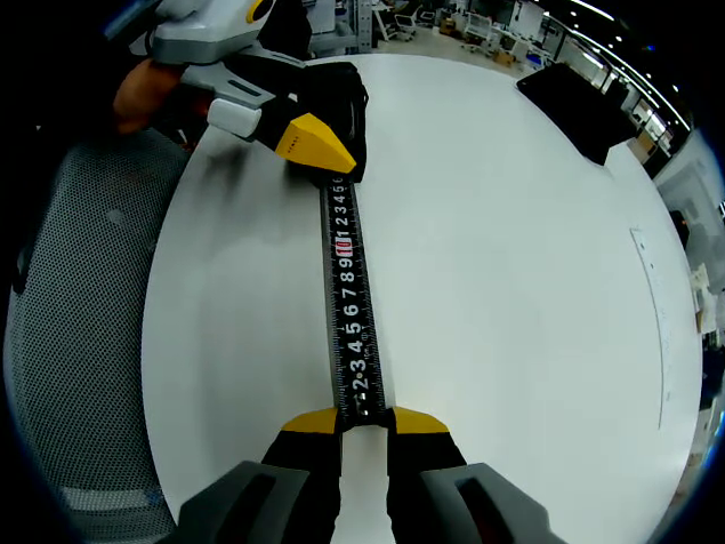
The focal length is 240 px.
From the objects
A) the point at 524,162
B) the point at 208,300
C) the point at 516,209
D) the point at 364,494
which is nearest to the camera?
the point at 364,494

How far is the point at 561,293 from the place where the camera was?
0.144 meters

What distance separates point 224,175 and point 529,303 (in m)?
0.283

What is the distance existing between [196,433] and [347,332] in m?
0.132

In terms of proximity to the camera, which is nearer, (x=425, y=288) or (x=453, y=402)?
(x=453, y=402)

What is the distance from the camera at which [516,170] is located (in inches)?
7.59

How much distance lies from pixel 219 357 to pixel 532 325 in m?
0.212

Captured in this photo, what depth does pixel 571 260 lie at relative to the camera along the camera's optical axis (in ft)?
0.510

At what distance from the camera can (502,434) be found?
0.108m

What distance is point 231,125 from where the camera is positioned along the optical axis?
107 millimetres

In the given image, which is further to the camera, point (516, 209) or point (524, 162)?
point (524, 162)

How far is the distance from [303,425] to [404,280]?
10.2cm

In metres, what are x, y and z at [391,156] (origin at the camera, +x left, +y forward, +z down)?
(-0.024, 0.193, -0.101)

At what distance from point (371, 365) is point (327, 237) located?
0.076m

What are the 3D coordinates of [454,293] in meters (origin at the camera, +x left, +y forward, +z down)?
(-0.059, 0.145, 0.013)

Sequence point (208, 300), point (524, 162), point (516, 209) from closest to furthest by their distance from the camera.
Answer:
1. point (208, 300)
2. point (516, 209)
3. point (524, 162)

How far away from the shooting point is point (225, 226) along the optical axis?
169 millimetres

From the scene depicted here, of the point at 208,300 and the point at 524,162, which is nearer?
the point at 208,300

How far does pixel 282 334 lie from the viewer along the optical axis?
5.37 inches

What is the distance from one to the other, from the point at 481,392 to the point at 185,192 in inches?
12.08

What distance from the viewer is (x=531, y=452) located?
100 millimetres

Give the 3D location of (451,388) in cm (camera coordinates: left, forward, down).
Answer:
(-5.2, 12.2, 6.7)

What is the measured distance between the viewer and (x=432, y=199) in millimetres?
174
